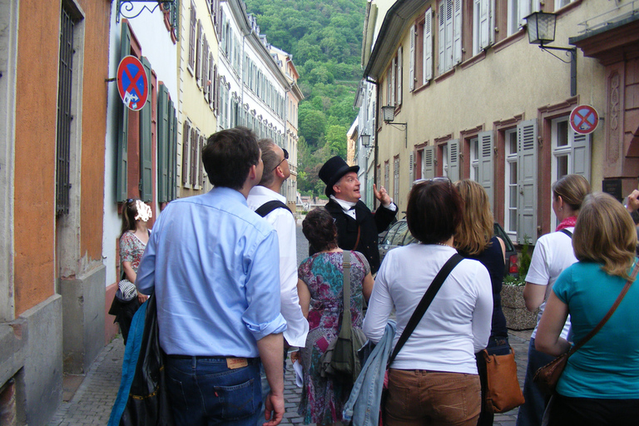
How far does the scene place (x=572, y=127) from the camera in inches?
357

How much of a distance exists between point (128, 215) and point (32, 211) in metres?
1.24

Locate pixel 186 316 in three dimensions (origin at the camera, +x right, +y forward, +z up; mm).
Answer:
(-505, 2492, -395)

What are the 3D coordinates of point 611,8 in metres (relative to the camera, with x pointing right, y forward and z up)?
(3.89, 8.70, 2.72)

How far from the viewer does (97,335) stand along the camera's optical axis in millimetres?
6434

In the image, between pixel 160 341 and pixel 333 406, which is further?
pixel 333 406

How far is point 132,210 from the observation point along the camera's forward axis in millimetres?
5609

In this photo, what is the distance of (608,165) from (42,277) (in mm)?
7349

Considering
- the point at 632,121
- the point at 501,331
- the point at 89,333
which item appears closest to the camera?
the point at 501,331

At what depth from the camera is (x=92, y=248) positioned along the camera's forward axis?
669 cm

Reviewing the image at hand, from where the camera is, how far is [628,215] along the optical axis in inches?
107

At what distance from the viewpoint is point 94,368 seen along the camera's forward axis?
6.10 metres

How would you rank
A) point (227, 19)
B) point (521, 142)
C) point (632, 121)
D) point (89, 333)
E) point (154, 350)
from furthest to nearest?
point (227, 19), point (521, 142), point (632, 121), point (89, 333), point (154, 350)

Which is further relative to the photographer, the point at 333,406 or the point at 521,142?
the point at 521,142

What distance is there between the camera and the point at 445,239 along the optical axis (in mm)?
2885

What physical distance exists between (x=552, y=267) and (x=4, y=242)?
10.4ft

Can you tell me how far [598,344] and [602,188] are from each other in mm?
6871

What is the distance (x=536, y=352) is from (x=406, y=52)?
700 inches

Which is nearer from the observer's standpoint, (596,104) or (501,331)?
(501,331)

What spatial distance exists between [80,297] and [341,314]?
3170 mm

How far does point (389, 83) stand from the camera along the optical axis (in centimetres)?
2523

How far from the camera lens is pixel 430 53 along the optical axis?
16969mm

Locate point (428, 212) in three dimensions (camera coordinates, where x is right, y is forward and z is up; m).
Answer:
(0.47, 2.86, 0.00)
